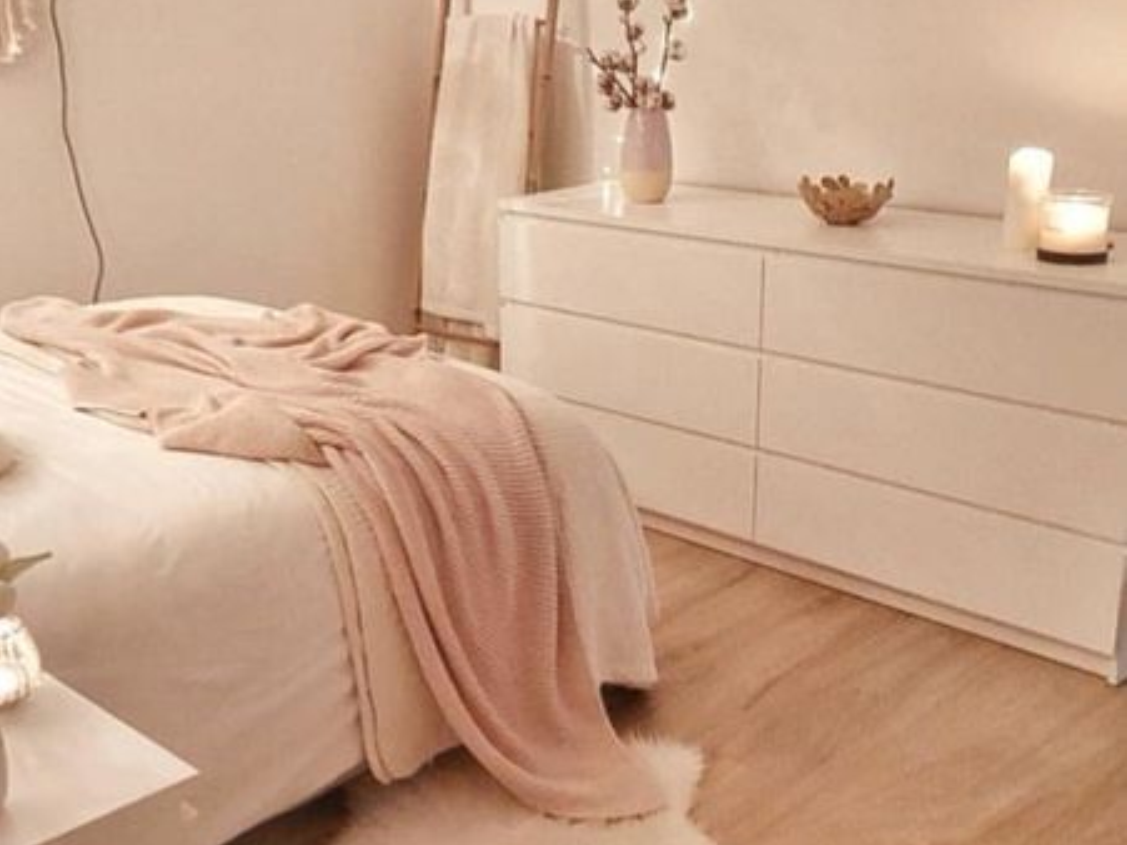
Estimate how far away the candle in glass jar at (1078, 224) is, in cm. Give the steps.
Opposite edges: (1037, 239), (1112, 239)
Real size ≈ 14.2 cm
Size in the image = 1112 - 1037 = 75 px
Focal length ≈ 1400 px
Depth = focal length · real size / size in the image = 1400 · 14.2 / 75 = 265.1 cm
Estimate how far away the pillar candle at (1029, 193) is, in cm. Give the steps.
Opposite edges: (1032, 146), (1022, 252)
Real size ≈ 20.7 cm
Size in the image = √((1032 - 1022)² + (252 - 146)²) = 106 px
Depth = focal length · real size / size in the image = 1400 · 20.7 / 106 = 273.4 cm
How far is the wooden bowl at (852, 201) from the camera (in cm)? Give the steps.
Opposite edges: (798, 190), (894, 190)
Real size ≈ 20.9 cm
Size in the image = 894 - 798 = 96 px
Depth = focal length · real size / size in the image = 1400 · 20.9 / 96 = 304.8 cm
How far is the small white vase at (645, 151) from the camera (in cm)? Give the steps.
Opposite edges: (645, 108), (645, 205)
Real size ≈ 23.8 cm
Size in the image = 205 - 108 = 97 px
Depth = focal length · real size / size in the image = 1400 · 23.8 / 97 = 343.5 cm
